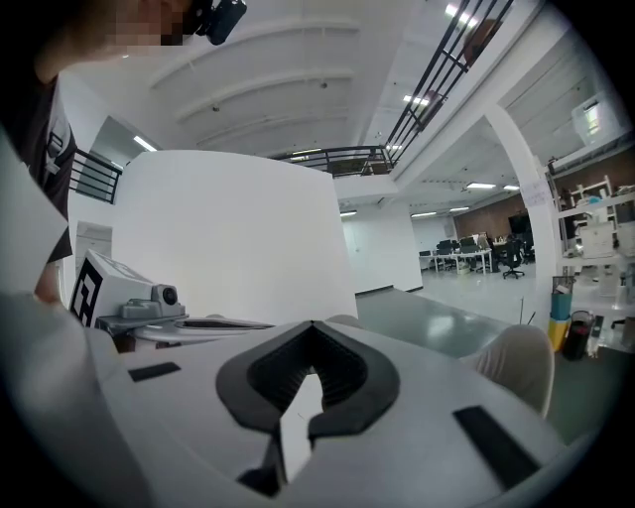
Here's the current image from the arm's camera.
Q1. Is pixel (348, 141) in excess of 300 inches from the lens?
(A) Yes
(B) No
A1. (B) No

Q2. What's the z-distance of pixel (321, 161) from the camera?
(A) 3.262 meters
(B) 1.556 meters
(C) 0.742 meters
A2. (A) 3.262 meters

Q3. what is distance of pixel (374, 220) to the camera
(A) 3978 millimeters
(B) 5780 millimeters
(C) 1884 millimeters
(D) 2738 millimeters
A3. (A) 3978 millimeters

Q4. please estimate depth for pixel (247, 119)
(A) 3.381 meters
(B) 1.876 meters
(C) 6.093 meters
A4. (A) 3.381 meters

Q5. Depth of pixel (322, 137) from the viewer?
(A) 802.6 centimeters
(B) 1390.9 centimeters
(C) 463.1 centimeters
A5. (C) 463.1 centimeters

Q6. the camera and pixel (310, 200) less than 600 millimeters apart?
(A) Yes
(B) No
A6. (B) No

